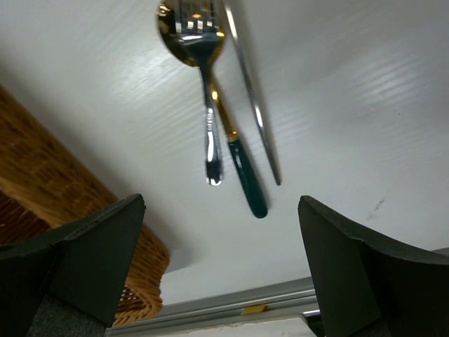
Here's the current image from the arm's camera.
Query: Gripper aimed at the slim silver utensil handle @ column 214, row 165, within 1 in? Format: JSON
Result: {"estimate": false}
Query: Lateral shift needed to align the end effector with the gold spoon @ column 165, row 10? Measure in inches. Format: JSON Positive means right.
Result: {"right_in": -1.3}
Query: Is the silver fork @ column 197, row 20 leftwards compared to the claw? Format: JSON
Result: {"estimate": true}
